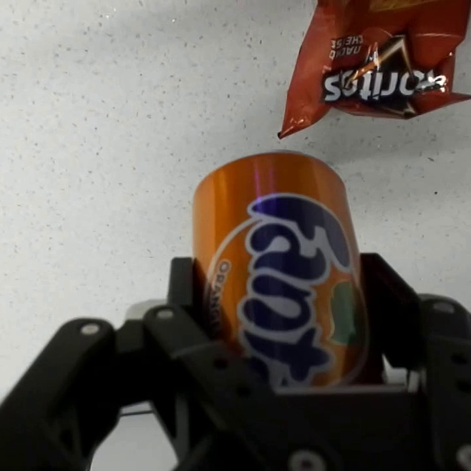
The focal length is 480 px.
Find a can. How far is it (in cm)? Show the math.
Pixel: (278, 261)
Edges: (194, 281), (360, 262)
Size in the image = sqrt((360 - 194)^2 + (281 - 262)^2) = 167 px
Actual size ≈ 5.1 cm
Depth = focal length * actual size / size in the image = 480 * 5.1 / 167 = 14.7 cm
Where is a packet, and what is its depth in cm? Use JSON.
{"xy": [379, 61], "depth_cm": 29.5}
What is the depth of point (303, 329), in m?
0.125
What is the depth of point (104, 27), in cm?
34.2
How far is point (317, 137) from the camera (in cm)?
39.0
